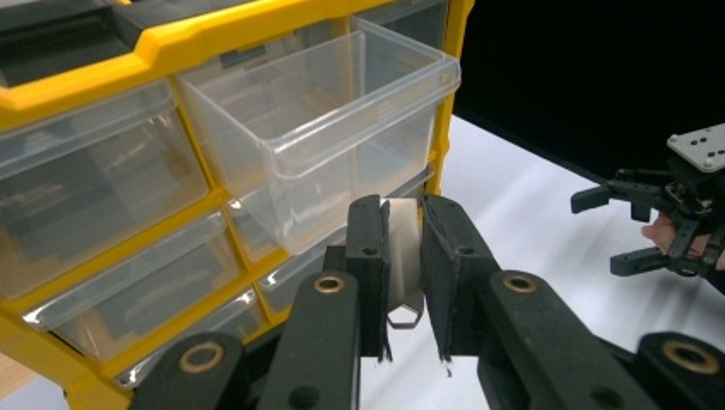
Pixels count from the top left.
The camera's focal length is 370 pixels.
Report the point-to-point distance between the open drawer seen at (327, 128) and the surface at (21, 344).
(A) 3.7 in
(B) 8.0 in
=> (B)
What is the depth value of the open drawer seen at (327, 128)?
(A) 11.9 in
(B) 6.2 in
(C) 22.8 in
=> (B)
Which is closer to the camera if you compare the surface at (21, 344) and the surface at (419, 345)?
(A) the surface at (21, 344)
(B) the surface at (419, 345)
=> (A)
Tell me how far into the scene the surface at (573, 298) sits, measured from the camera.
(A) 8.8 in
(B) 16.6 in
=> (B)
Is the gap between the camera and the surface at (693, 188) smaller than 20 in?
(A) No
(B) Yes
=> (B)
